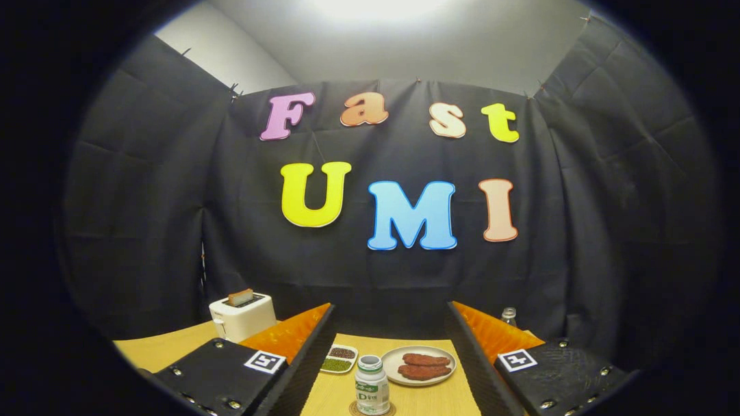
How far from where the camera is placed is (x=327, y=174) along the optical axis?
93.6 centimetres

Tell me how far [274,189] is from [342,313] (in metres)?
0.676

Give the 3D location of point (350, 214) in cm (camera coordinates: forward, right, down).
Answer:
(88.4, -7.9, 2.9)

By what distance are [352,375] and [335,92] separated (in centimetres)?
135.6

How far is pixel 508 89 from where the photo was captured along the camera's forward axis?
141.0cm

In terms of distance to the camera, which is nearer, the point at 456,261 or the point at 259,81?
the point at 456,261

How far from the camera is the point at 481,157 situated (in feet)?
2.848

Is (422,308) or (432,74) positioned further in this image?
(432,74)

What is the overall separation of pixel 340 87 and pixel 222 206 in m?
0.942

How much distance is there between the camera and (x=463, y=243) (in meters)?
0.798

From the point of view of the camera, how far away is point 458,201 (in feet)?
2.746

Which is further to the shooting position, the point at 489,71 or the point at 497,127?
the point at 489,71

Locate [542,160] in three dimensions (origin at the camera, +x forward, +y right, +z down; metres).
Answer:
(0.789, 0.781, -0.269)

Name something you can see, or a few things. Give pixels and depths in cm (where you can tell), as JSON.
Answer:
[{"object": "light wooden desk", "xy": [429, 412]}, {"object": "round coaster", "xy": [372, 414]}, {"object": "white toaster", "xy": [243, 316], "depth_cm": 48.2}]

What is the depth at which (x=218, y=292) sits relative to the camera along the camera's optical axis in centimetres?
90.6

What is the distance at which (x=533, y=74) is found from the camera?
1.178m

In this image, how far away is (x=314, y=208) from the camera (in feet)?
2.999

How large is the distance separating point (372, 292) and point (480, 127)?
0.964 m
